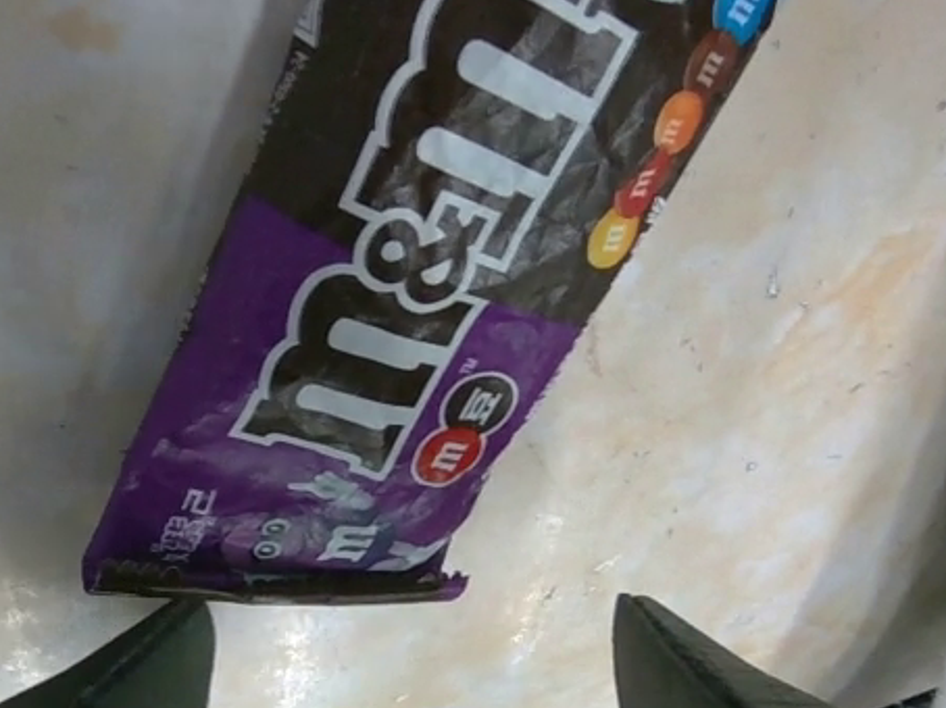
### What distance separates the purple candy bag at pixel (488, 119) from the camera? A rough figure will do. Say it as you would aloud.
ten centimetres

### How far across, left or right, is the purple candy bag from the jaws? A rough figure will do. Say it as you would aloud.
right one centimetre

